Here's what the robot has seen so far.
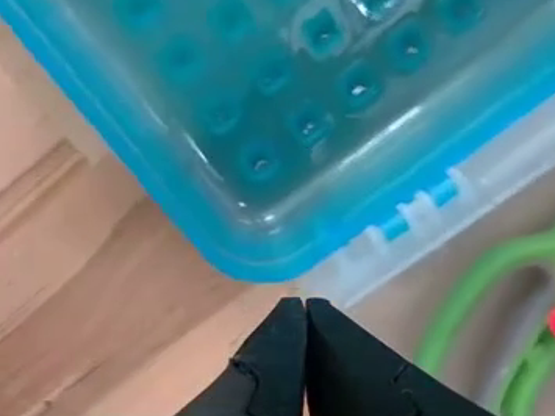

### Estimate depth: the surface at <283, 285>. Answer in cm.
15.7

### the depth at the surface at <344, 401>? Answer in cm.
7.1

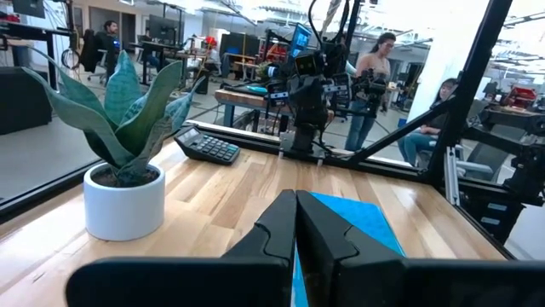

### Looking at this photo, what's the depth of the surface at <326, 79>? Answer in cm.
62.1

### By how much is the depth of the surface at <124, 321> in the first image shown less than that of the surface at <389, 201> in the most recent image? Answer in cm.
45.7

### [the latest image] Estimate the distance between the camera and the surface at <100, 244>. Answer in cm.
34.5

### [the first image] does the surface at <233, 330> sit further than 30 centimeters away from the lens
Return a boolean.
False

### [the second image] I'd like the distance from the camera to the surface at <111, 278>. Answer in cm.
3.4

